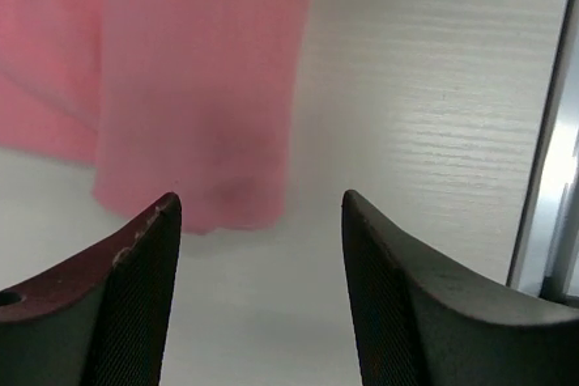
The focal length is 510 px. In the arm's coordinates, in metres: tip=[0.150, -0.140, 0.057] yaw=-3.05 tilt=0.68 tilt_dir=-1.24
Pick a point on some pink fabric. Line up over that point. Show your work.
Pink fabric: at (133, 56)
Spot straight below the gripper: (283, 156)
Offset right in the image ≈ -0.051 m
Offset up in the image ≈ 0.040 m
Image right, in the arm's axes = (cos(yaw), sin(yaw)) = (cos(-3.05), sin(-3.05)) = (-0.996, -0.091)
Image up, in the arm's axes = (-sin(yaw), cos(yaw)) = (0.091, -0.996)
Move = offset right × image right + offset up × image up = -0.051 × (-0.996, -0.091) + 0.040 × (0.091, -0.996) = (0.054, -0.035) m
New position = tip + move = (0.150, -0.140) + (0.054, -0.035) = (0.204, -0.175) m
Length of the move = √(0.054² + (-0.035)²) = 0.064 m
Lined up already (within 0.02 m)? 0.064 ≥ 0.02, so no
